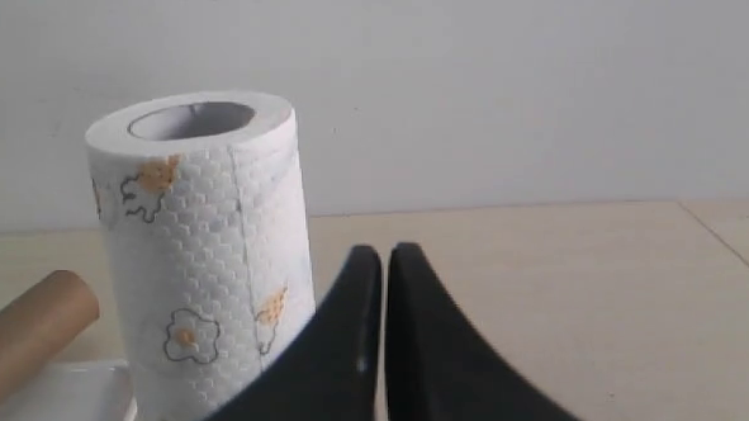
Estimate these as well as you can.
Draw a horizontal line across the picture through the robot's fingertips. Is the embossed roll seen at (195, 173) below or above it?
above
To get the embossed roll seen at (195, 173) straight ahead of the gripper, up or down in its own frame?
down
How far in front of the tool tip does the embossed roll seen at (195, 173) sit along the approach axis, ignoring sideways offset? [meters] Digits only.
0.099
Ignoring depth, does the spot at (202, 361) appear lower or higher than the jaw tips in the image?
lower
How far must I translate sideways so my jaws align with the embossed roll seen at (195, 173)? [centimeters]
6.6 to the left
